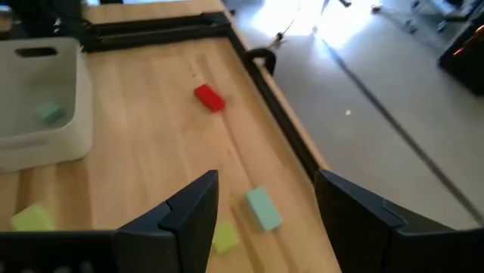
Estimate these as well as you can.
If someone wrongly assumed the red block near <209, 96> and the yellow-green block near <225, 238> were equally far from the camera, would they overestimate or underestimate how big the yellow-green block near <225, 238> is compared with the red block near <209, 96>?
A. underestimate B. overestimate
B

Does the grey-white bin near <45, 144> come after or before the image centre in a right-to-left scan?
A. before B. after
B

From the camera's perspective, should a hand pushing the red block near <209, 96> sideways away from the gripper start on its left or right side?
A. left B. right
B

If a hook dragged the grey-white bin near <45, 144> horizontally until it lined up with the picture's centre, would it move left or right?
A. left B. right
B

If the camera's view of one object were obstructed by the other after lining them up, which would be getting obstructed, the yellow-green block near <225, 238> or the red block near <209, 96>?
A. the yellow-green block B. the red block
B

